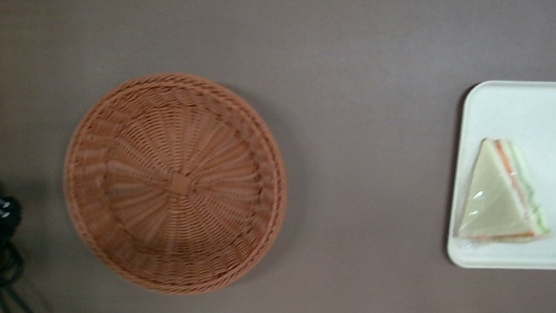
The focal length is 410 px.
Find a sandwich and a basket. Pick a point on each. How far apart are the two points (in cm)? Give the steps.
Sandwich: pixel (501, 210), depth ~ 58.4 cm
Basket: pixel (175, 179), depth ~ 57.7 cm
Difference in the image plane ~ 47.0 cm
Depth difference = 58.4 - 57.7 = 0.7 cm
Distance = sqrt(difference in the image plane**2 + depth difference**2) = sqrt(47.0**2 + 0.7**2) = 47.0 cm
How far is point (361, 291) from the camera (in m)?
0.620
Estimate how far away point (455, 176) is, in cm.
57.9
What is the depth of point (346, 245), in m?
0.605
